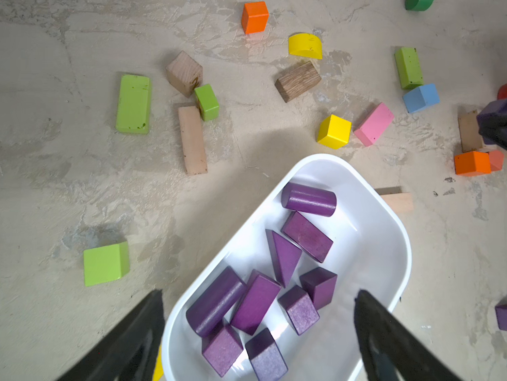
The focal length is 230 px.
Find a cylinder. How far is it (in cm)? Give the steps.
Pixel: (301, 198)
Endpoints: (306, 212), (311, 187)
Size in the image = √((311 - 306)² + (212 - 187)²) = 25 px
True size ≈ 2.8 cm
Distance = focal length × true size / size in the image = 230 × 2.8 / 25 = 25.8 cm
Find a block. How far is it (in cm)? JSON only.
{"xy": [106, 263], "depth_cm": 20.6}
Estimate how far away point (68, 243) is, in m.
0.23
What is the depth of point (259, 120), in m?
0.29
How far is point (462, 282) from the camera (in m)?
0.32
